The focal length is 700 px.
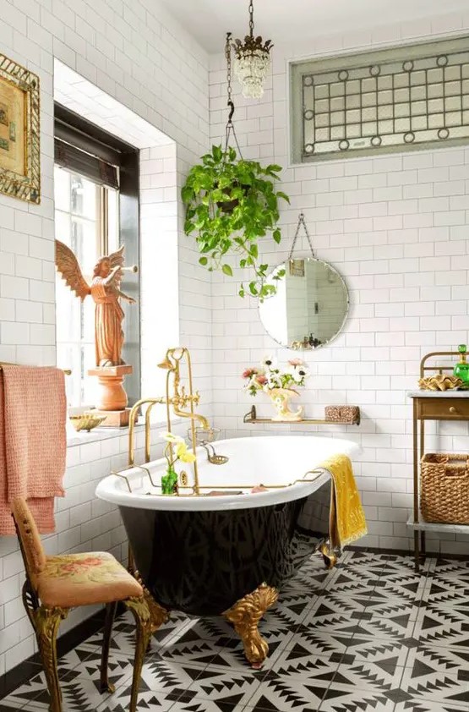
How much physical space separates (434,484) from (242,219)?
2.09 metres

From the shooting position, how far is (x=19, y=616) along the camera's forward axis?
9.70 ft

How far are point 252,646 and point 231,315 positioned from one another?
264 centimetres

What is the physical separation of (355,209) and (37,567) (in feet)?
10.8

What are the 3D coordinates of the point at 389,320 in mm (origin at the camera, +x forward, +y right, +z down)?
(4773, 1057, -239)

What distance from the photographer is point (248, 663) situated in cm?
306

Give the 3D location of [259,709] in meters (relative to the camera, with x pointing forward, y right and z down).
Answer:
(2.66, 0.10, 1.34)

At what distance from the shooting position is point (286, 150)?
16.4ft

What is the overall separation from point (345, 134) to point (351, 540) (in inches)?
111

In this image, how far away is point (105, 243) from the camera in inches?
180

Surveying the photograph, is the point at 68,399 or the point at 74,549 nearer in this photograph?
the point at 74,549

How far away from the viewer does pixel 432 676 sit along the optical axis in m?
2.91

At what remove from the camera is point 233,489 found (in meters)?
4.20

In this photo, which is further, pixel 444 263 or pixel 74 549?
pixel 444 263

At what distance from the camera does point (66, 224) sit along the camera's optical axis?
419cm

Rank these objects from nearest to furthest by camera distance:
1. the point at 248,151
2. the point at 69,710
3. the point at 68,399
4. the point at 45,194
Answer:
the point at 69,710 → the point at 45,194 → the point at 68,399 → the point at 248,151

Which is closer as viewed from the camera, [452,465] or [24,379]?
[24,379]

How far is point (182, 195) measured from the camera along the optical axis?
4.66m

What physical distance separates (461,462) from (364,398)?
29.9 inches

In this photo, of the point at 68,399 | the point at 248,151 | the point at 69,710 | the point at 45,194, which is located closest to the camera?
the point at 69,710

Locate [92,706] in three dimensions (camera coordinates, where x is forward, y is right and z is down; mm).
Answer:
(2680, -542, 1337)

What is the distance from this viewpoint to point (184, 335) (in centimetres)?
470

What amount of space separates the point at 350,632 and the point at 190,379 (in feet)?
4.94
